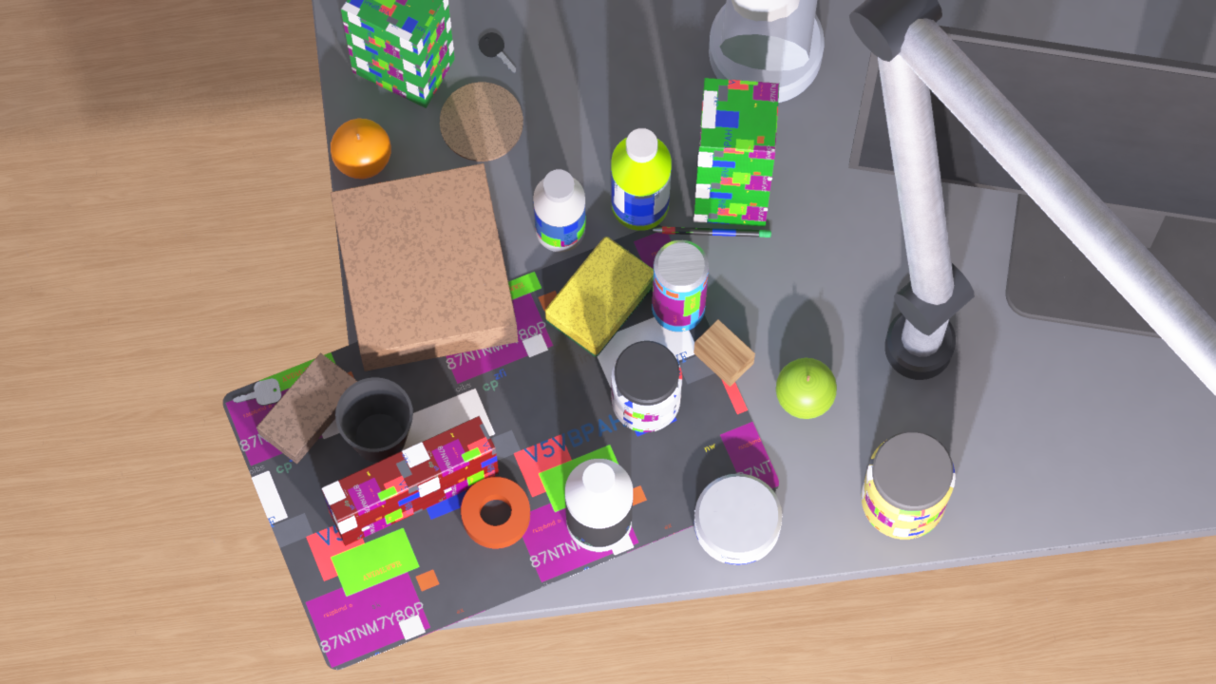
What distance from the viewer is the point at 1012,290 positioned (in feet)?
10.872

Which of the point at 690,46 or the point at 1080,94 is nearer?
the point at 1080,94

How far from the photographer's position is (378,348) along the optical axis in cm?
324.4

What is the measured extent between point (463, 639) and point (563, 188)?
0.998 meters

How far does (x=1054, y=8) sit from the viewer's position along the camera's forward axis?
134.58 inches

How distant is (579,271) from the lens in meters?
3.294

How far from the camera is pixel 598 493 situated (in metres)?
3.100

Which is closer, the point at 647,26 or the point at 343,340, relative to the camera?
the point at 647,26

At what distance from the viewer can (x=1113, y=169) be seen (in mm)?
3118

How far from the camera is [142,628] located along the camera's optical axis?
406.8 centimetres

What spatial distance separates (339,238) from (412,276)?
0.274ft

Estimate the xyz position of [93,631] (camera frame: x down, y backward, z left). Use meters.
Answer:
(0.356, -4.066, 0.633)

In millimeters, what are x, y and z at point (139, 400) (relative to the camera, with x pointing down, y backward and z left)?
(73, -4157, 589)

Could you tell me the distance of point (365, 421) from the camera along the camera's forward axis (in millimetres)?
3276

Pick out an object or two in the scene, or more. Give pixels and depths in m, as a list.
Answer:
- box (736, 151): 3.150 m
- coaster (481, 122): 3.375 m

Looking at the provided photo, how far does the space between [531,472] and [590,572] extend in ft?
0.382

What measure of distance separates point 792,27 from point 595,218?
0.937ft

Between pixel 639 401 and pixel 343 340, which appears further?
pixel 343 340
